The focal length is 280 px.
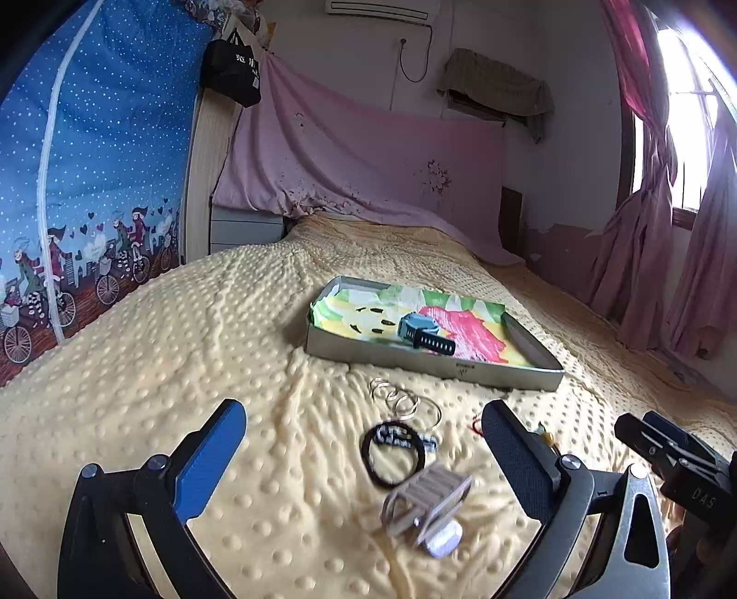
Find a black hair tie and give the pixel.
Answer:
(392, 454)

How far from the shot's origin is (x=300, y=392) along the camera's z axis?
0.246 m

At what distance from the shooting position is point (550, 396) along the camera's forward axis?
1.009ft

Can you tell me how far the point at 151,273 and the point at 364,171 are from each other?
1.256 meters

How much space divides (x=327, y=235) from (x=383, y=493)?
1061 mm

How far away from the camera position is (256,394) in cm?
23.1

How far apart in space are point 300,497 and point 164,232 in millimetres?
1089

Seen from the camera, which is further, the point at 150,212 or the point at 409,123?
the point at 409,123

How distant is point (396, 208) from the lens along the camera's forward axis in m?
1.398

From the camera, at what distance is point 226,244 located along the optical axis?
4.428 feet

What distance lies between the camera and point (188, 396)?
7.92 inches

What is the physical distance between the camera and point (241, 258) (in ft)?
1.876

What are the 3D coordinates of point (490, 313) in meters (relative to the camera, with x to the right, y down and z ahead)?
(0.252, -0.016, 0.529)

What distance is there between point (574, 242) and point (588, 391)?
1252mm

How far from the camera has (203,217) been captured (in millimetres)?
1227

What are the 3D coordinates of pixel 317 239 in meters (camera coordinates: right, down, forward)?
(-0.177, -0.306, 1.025)

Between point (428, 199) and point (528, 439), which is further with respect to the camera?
point (428, 199)

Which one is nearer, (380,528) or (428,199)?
(380,528)
